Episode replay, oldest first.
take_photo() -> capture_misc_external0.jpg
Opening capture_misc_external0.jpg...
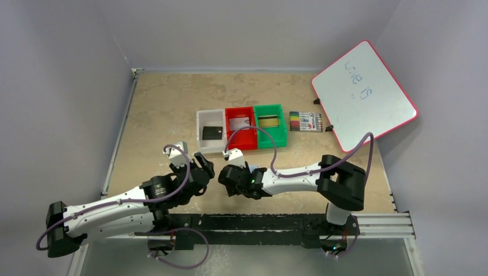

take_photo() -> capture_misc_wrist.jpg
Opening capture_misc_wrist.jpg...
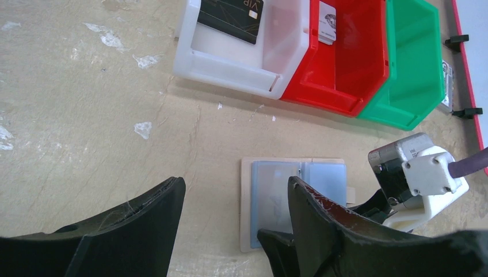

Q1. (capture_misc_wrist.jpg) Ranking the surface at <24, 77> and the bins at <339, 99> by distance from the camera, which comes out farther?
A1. The bins at <339, 99>

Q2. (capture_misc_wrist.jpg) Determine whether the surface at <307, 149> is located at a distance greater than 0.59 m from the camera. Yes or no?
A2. No

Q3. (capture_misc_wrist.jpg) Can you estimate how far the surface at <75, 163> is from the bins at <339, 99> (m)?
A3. 0.285 m

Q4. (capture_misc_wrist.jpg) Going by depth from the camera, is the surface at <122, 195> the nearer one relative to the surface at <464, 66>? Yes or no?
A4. Yes

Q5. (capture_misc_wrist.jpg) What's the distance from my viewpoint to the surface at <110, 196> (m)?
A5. 0.220 m

